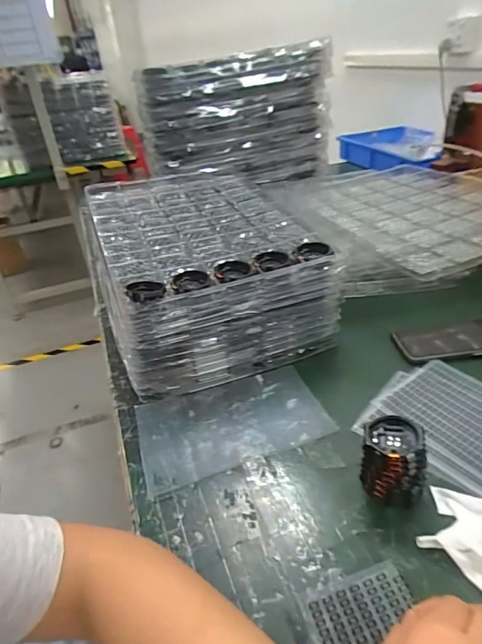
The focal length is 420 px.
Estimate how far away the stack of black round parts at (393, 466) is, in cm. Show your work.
Endpoints: (393, 415), (393, 506)
True size ≈ 8.8 cm
Apparent size = 506 - 415 = 91 px
Depth = focal length * true size / apparent size = 420 * 8.8 / 91 = 40.6 cm
